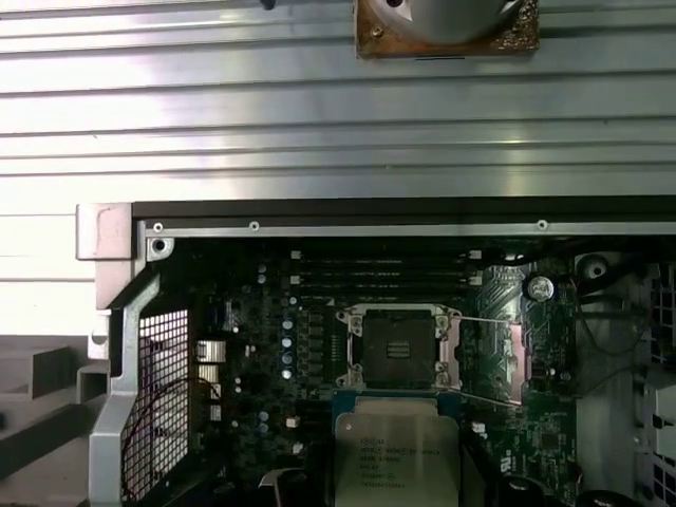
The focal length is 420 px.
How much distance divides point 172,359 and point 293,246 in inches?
4.89

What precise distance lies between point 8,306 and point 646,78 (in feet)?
2.02

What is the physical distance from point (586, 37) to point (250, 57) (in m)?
0.30

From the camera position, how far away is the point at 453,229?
0.20 metres

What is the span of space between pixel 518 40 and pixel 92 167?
1.314ft

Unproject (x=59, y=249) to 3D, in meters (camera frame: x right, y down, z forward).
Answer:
(-0.265, -0.008, 0.393)

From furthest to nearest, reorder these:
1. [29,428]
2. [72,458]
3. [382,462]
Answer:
1. [72,458]
2. [29,428]
3. [382,462]

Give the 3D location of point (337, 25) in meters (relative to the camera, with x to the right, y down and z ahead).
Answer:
(-0.001, -0.212, 0.377)

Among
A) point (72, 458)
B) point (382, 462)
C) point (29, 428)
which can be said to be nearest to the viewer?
point (382, 462)

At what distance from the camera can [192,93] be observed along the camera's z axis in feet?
1.26

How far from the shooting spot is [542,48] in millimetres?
362

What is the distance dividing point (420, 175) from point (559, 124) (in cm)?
12.7

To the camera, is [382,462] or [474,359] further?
[474,359]

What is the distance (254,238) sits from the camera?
214mm

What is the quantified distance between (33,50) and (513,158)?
463mm

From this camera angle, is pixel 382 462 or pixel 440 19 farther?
pixel 440 19

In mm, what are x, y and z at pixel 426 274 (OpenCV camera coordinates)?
(71, 12, 340)

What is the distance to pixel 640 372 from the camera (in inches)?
13.22

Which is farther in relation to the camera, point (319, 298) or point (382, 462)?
point (319, 298)

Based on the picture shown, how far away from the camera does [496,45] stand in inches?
13.94

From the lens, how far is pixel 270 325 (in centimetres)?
35.1

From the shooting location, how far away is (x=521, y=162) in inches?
14.25

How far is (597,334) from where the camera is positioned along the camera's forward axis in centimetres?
34.2
